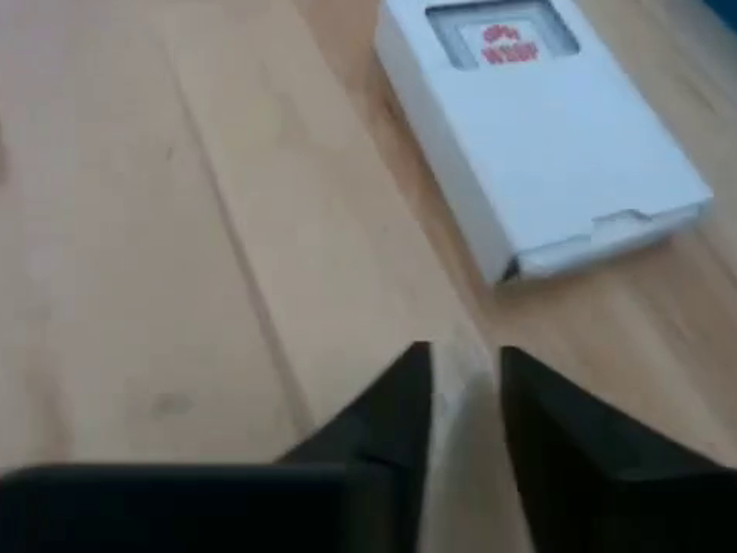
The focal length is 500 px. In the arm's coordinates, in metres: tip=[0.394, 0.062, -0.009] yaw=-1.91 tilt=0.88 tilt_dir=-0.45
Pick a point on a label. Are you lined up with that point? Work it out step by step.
Label: pixel (502, 43)
Spot straight below the gripper: (461, 373)
Gap right in the image ~ 0.009 m
Gap up in the image ~ 0.088 m
Image right, in the arm's axes = (cos(yaw), sin(yaw)) = (cos(-1.91), sin(-1.91)) = (-0.333, -0.943)
Image up, in the arm's axes = (-sin(yaw), cos(yaw)) = (0.943, -0.333)
Move = gap right * image right + gap up * image up = 0.009 * (-0.333, -0.943) + 0.088 * (0.943, -0.333) = (0.080, -0.038) m
Goal = tip + move = (0.394, 0.062) + (0.080, -0.038) = (0.474, 0.024) m
Distance to move = sqrt(0.080**2 + (-0.038)**2) = 0.089 m
Lined up (within 0.02 m)? 0.089 >= 0.02, so no
